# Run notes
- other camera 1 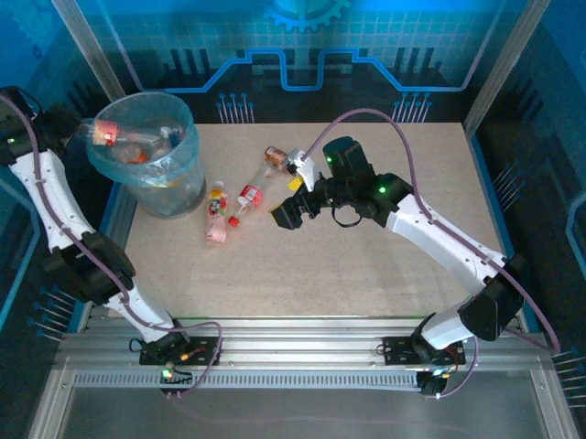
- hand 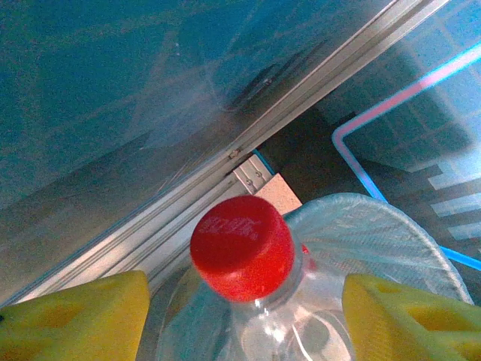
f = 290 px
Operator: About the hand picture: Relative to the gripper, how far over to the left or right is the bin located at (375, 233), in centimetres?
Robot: Right by 11 cm.
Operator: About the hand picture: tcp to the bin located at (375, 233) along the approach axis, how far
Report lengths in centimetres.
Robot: 14 cm.
